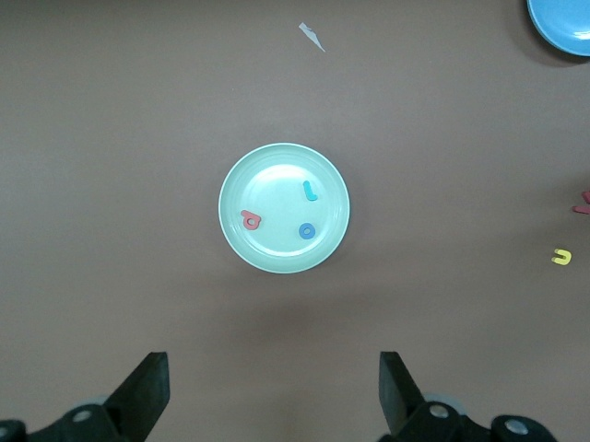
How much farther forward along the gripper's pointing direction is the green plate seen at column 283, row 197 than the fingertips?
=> Approx. 15.7 in
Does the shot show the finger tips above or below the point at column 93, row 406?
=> Above
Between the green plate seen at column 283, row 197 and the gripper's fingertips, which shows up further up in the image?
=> The green plate seen at column 283, row 197
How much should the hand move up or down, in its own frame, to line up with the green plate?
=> Up: 2.8 in
